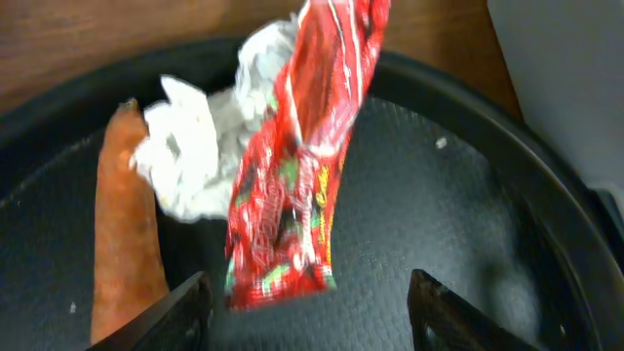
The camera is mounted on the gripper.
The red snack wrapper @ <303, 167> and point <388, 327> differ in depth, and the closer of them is the red snack wrapper @ <303, 167>.
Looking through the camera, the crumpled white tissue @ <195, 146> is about 13 cm away.
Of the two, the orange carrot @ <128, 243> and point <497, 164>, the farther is point <497, 164>.
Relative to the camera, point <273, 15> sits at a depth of 17 cm.
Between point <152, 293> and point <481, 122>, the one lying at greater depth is point <481, 122>.
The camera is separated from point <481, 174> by 17 cm.
